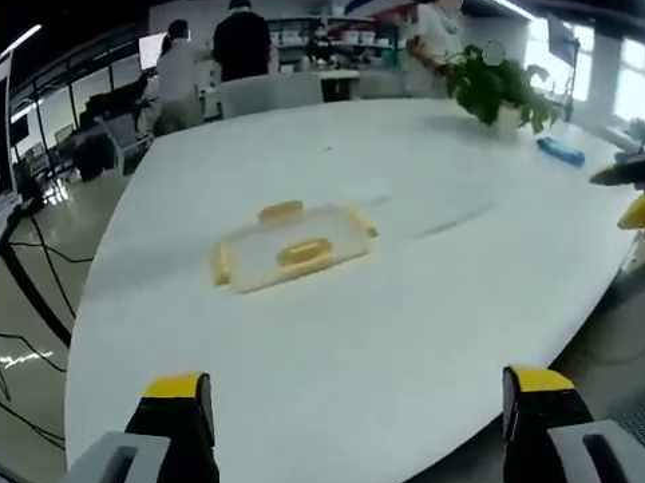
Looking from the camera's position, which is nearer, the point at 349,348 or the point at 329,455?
the point at 329,455

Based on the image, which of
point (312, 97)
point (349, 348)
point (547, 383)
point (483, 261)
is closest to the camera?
point (547, 383)

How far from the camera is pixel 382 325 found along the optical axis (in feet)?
0.819

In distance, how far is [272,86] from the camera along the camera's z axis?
1.053 m

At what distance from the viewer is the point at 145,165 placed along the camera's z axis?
688mm

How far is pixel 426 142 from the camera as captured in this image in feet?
2.159

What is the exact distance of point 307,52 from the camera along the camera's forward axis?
3747mm

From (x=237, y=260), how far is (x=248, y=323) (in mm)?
97

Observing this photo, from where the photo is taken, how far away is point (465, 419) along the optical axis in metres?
0.166

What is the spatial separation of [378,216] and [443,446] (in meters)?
0.305

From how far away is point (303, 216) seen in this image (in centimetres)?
39.3

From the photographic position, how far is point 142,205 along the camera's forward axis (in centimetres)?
48.2

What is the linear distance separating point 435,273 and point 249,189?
1.124 feet

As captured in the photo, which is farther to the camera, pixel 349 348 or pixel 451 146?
pixel 451 146

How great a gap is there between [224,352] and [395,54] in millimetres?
4584

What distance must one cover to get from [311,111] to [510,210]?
2.750 feet

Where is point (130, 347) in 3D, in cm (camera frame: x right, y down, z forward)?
(-20.8, 11.0, 23.5)

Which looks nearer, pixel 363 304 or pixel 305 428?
pixel 305 428

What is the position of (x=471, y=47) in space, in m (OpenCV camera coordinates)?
(0.488, -0.676, 0.703)

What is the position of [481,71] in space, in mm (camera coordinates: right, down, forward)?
(451, -509, 628)

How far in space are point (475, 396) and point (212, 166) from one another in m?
0.634

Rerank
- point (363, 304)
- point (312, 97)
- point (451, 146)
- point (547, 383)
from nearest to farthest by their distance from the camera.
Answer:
point (547, 383) → point (363, 304) → point (451, 146) → point (312, 97)

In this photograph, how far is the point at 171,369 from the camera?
21.8 cm
